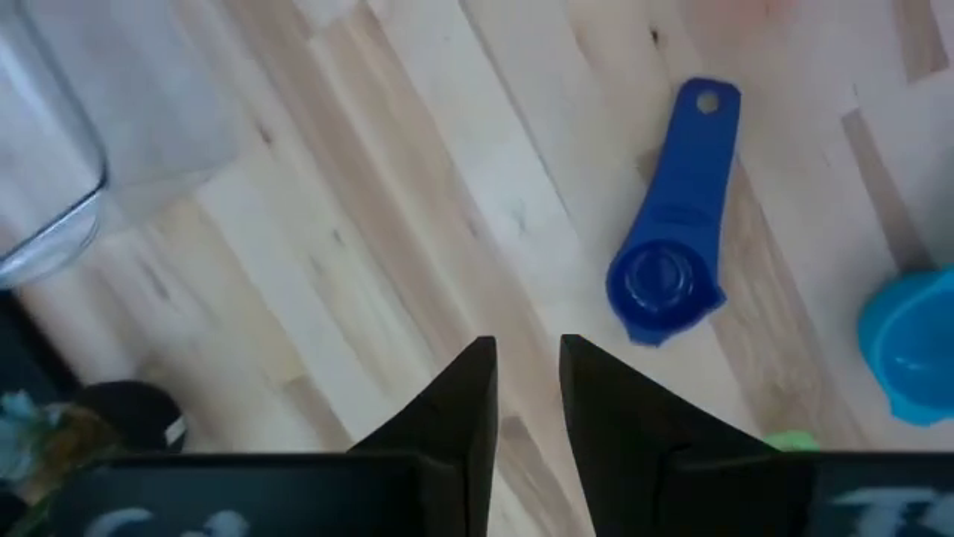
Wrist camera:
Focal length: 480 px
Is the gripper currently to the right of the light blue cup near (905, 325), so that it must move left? No.
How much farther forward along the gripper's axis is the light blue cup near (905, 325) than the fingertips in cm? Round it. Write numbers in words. Ten centimetres.
